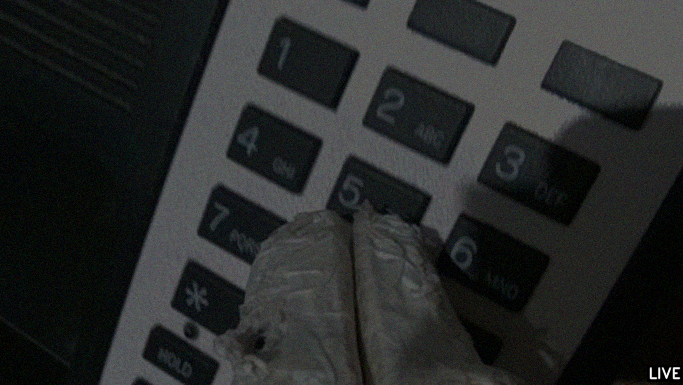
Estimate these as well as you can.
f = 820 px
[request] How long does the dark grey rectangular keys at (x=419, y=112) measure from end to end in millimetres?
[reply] Maybe 14 mm.
